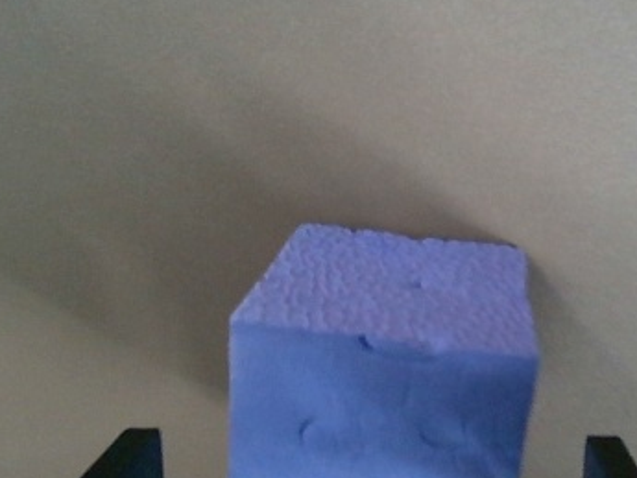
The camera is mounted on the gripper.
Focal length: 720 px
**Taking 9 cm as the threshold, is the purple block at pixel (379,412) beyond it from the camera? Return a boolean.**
True

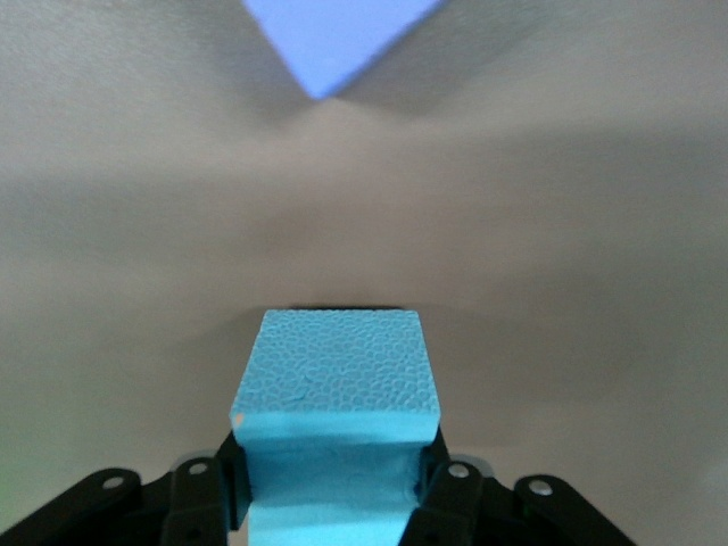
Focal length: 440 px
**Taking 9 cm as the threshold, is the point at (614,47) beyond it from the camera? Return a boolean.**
True

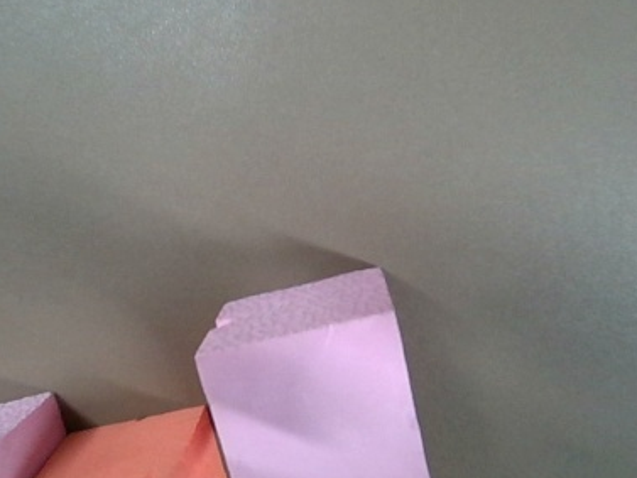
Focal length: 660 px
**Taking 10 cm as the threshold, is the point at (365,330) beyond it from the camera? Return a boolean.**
True

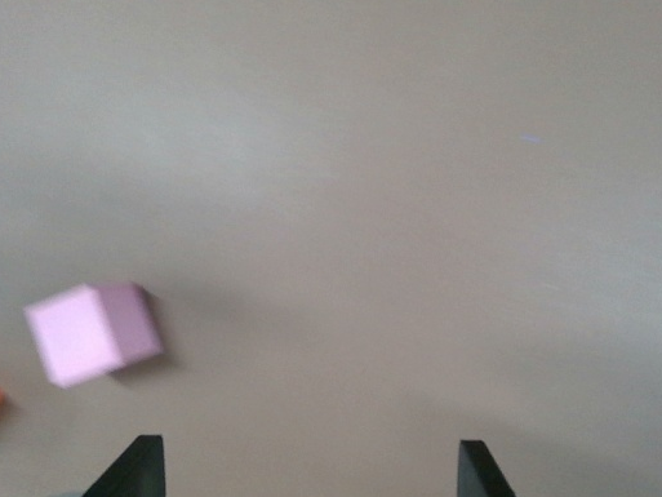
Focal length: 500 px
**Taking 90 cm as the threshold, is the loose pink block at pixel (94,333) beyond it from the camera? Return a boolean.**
False

